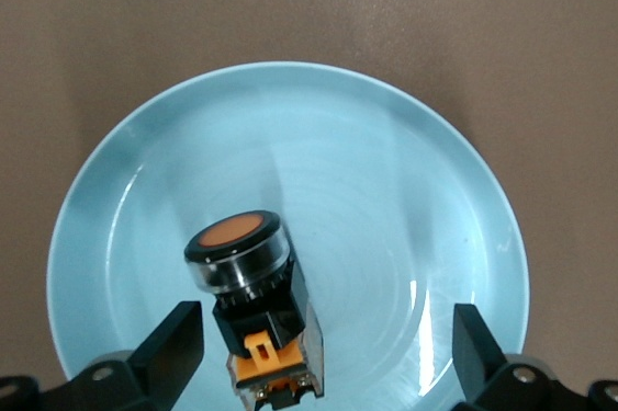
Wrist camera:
Please tell me how far I should go up or down in the tool frame to center on the blue plate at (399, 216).
A) down 40 millimeters
B) up 40 millimeters
-> B) up 40 millimeters
Depth estimate for the blue plate, please.
A) 175 millimeters
B) 458 millimeters
C) 283 millimeters
D) 108 millimeters
-> A) 175 millimeters
Does aligning the hand with the blue plate involve moving right?
A) Yes
B) No
-> A) Yes
